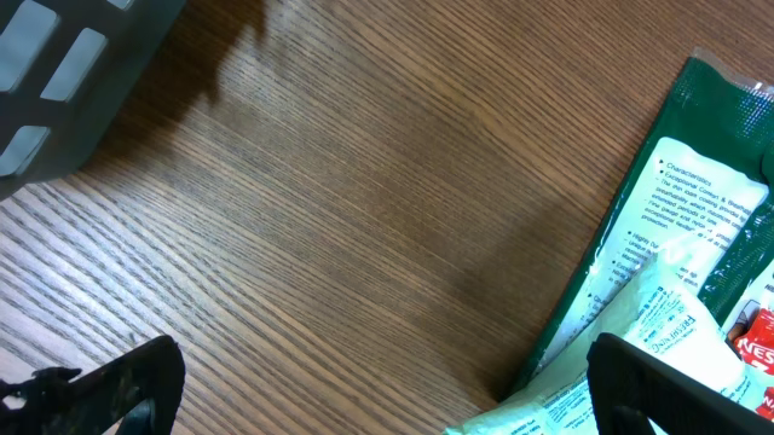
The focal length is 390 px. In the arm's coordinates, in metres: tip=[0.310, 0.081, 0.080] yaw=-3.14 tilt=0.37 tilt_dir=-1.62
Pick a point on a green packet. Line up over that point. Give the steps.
Green packet: at (692, 192)
Where the gripper would land: (382, 272)
Error right in the picture ≈ 0.139 m
Error up in the picture ≈ 0.041 m
Picture right, in the arm's axes = (cos(yaw), sin(yaw)) = (cos(-3.14), sin(-3.14)) = (-1.000, -0.002)
Picture up, in the arm's axes = (-sin(yaw), cos(yaw)) = (0.002, -1.000)
Move = error right · picture right + error up · picture up = 0.139 · (-1.000, -0.002) + 0.041 · (0.002, -1.000) = (-0.139, -0.041) m
New position = tip + move = (0.310, 0.081) + (-0.139, -0.041) = (0.171, 0.040) m
Distance to move = √((-0.139)² + (-0.041)²) = 0.145 m
Already lined up (within 0.02 m)? 0.145 ≥ 0.02, so no
